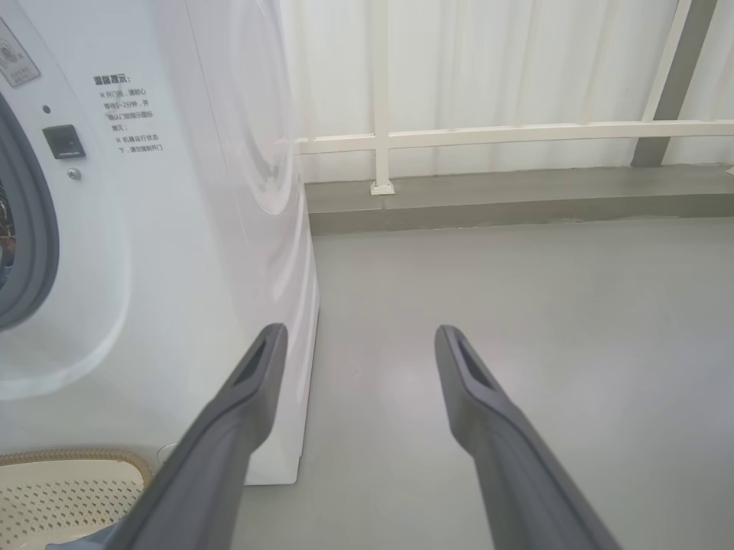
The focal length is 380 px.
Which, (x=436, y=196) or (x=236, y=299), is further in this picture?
(x=436, y=196)

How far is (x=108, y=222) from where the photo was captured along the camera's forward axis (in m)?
0.28

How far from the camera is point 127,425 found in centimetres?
39.1

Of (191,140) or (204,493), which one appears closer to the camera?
(204,493)

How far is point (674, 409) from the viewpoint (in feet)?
1.92

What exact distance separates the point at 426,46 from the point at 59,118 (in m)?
1.01

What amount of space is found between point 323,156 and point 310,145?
10.7cm

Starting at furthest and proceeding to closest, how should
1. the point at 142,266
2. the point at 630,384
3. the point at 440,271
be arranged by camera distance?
the point at 440,271 → the point at 630,384 → the point at 142,266

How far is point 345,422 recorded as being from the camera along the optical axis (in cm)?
58.2

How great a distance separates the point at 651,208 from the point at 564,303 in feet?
1.87

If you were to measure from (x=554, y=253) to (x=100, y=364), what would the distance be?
0.99 metres

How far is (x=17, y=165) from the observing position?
0.850 ft

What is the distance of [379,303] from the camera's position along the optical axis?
2.766 feet

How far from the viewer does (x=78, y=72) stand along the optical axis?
0.22 metres

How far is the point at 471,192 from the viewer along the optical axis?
1172 millimetres

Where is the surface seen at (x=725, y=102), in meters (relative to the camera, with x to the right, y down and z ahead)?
(1.052, -0.506, 1.140)

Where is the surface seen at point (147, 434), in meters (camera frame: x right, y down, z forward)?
(-0.249, 0.180, 0.399)
